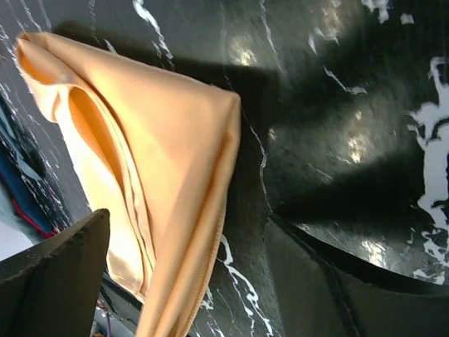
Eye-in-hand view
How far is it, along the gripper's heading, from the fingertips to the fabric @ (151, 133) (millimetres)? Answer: 44 millimetres
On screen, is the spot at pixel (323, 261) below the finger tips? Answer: Yes
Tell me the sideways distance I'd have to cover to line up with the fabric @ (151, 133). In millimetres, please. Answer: Left by 16 millimetres
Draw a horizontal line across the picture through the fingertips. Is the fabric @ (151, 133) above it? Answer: Yes
